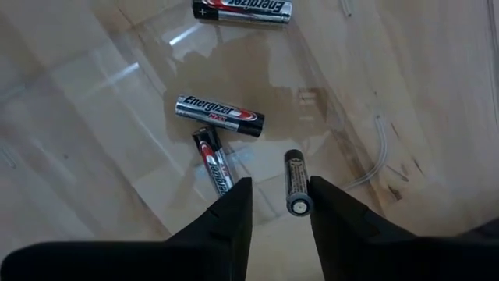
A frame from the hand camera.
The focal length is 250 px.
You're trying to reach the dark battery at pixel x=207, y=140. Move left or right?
left
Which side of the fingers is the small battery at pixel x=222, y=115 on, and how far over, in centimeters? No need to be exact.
left 3cm
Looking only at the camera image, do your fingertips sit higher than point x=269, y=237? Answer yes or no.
yes
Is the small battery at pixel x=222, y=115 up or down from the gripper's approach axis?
up
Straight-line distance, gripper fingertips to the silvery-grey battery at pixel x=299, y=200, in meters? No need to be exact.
0.02m
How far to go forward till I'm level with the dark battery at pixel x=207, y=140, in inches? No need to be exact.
2in
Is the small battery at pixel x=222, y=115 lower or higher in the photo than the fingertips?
higher
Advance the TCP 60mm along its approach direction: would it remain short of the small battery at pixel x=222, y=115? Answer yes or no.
no
